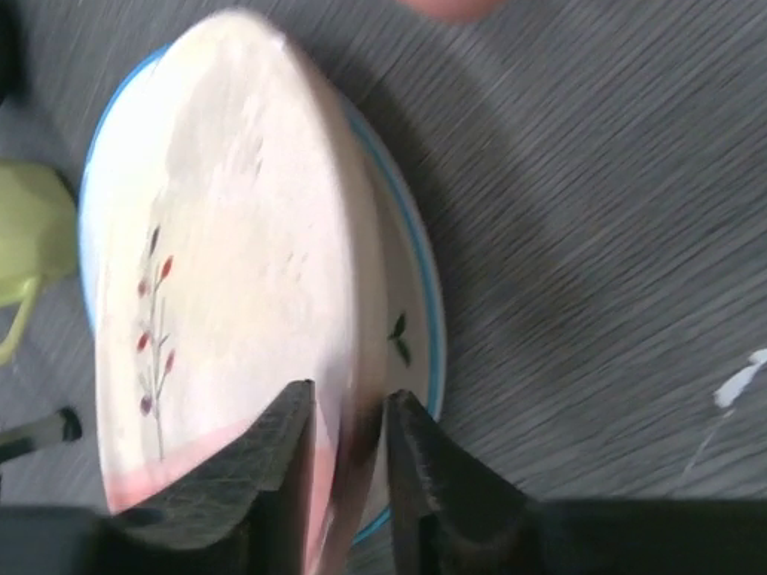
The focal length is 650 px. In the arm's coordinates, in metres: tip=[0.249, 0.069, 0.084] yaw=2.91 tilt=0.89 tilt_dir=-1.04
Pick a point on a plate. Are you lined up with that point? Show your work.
Plate: pixel (413, 294)
Going straight down, the gripper lands at: (348, 402)
Error right in the picture: about -0.019 m, ignoring height (the point only appears right of the landing spot because of the viewpoint)
Error up in the picture: about 0.014 m
Picture right, in the arm's axes = (cos(yaw), sin(yaw)) = (cos(2.91), sin(2.91)) = (-0.973, 0.230)
Picture up, in the arm's axes = (-sin(yaw), cos(yaw)) = (-0.230, -0.973)
Move = error right * picture right + error up * picture up = -0.019 * (-0.973, 0.230) + 0.014 * (-0.230, -0.973) = (0.015, -0.018) m
Target = tip + move = (0.249, 0.069) + (0.015, -0.018) = (0.264, 0.051) m
Length of the move = sqrt(0.015^2 + (-0.018)^2) = 0.023 m
Lined up (within 0.02 m)? 0.023 >= 0.02, so no
